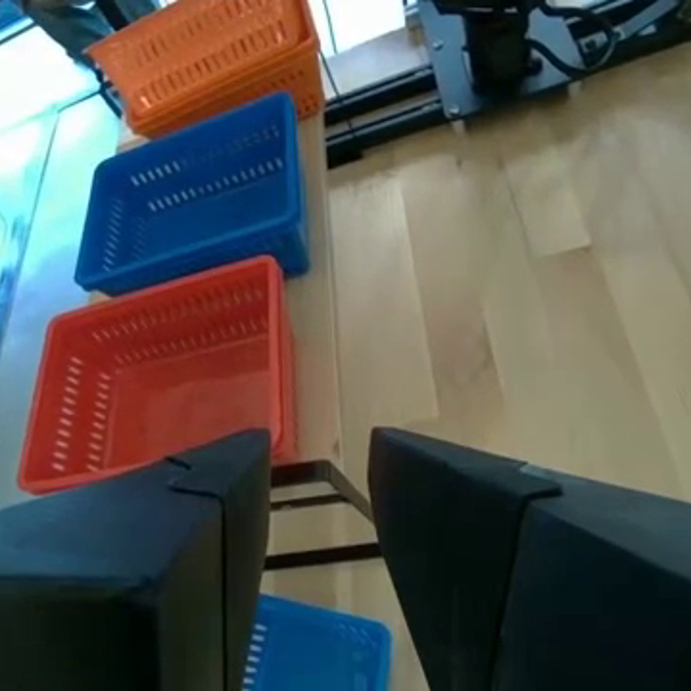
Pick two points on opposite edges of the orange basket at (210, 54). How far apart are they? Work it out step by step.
Actual span ≈ 16.5 cm
Opposite edges: (109, 76), (317, 48)
Span in the image = √((317 − 109)² + (76 − 48)²) = 210 px
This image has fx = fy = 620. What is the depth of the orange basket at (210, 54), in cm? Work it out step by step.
Distance = focal length × actual span / span in the image = 620 × 16.5 / 210 = 48.7 cm
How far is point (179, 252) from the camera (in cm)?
38.1
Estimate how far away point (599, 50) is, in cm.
56.8
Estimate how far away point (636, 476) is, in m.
0.409
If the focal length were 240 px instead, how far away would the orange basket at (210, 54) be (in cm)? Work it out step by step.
Distance = focal length × actual span / span in the image = 240 × 16.5 / 210 = 18.9 cm
